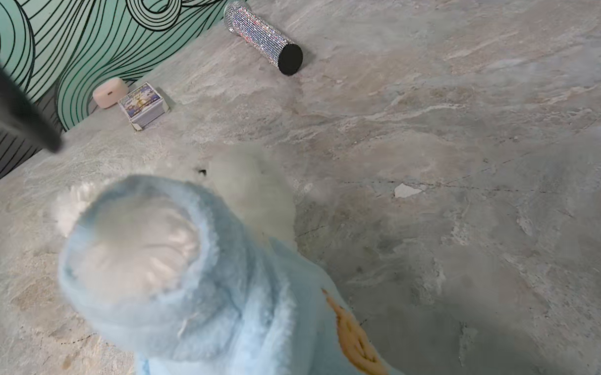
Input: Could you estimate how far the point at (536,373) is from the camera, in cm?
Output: ~18.6 centimetres
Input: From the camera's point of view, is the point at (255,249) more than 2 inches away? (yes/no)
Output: Yes
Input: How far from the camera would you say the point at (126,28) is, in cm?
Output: ~63.0 centimetres
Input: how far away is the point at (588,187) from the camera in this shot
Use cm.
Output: ~25.2 centimetres
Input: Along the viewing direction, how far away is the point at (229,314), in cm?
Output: ~7.4 centimetres
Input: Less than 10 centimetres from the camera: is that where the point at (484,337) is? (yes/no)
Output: No
